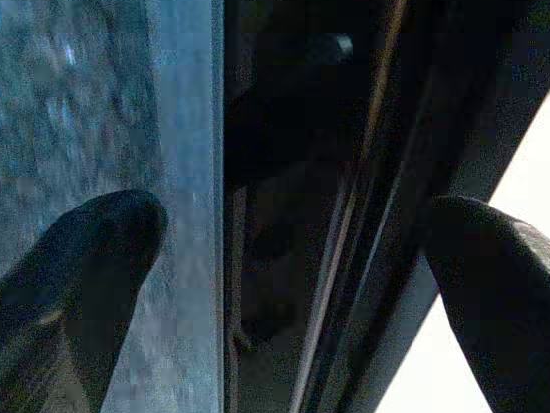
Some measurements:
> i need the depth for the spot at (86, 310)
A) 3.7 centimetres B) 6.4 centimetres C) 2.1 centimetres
B
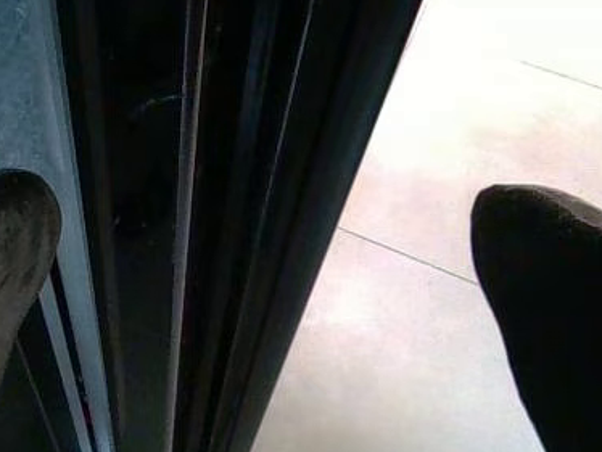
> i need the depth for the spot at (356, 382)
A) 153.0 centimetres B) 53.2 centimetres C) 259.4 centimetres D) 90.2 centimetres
D
